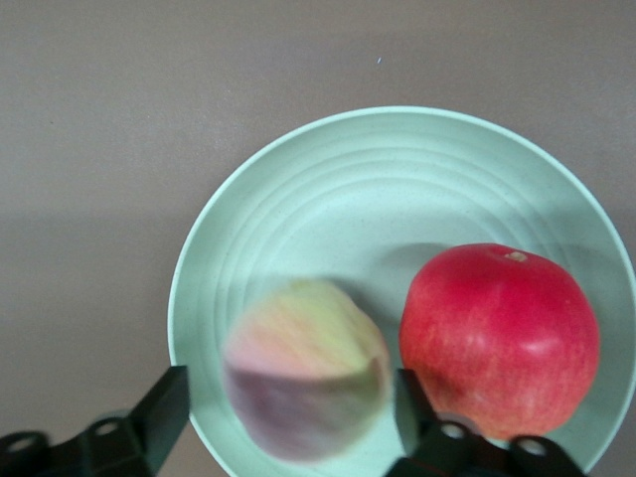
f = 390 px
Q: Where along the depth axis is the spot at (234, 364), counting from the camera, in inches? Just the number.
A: 6.4
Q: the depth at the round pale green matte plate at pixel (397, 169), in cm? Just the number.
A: 18.9
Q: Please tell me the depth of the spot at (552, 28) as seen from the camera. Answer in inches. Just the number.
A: 7.1
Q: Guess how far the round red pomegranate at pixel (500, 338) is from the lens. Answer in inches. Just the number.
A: 5.2
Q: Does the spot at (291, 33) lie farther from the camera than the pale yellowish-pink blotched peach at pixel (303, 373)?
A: Yes.
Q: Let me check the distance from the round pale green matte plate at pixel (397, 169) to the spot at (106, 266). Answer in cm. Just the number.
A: 17.5
